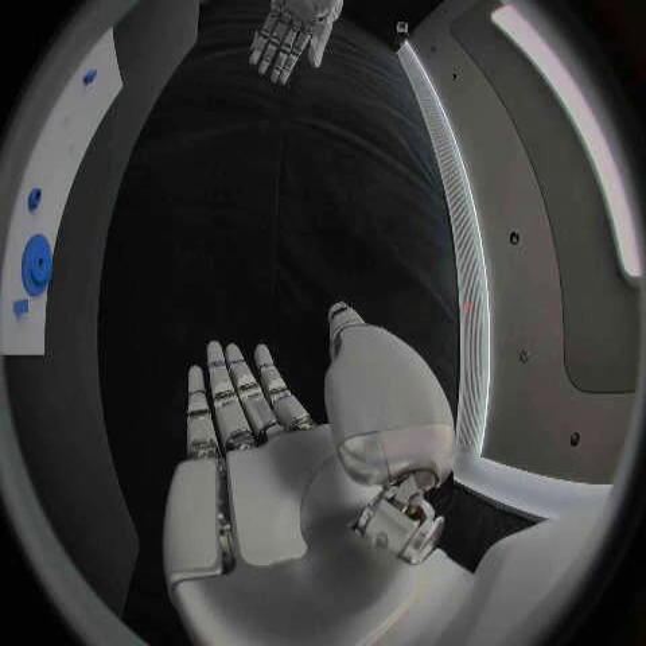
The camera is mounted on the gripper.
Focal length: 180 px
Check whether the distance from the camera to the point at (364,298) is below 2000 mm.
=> Yes
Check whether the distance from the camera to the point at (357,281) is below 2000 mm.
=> Yes
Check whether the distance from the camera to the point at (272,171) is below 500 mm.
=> No
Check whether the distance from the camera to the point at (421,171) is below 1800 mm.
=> Yes
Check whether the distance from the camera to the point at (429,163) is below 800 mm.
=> No
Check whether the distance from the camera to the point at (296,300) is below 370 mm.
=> No
